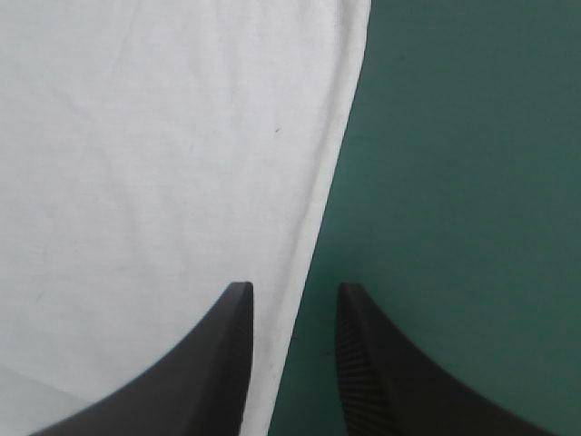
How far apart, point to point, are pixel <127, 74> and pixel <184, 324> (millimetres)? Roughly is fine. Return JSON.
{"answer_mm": 158}
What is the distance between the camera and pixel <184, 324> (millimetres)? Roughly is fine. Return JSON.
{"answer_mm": 255}
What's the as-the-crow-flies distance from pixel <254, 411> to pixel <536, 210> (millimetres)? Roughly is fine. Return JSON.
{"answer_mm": 190}
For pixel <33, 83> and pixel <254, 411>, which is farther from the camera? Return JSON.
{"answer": "pixel <33, 83>"}
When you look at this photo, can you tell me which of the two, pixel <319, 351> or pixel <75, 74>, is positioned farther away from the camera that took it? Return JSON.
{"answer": "pixel <75, 74>"}
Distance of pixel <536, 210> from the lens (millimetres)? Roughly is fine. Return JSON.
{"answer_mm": 251}
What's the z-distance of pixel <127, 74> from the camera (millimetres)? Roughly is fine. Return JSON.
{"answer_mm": 283}
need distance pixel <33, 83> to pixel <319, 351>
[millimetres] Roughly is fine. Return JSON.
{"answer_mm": 243}
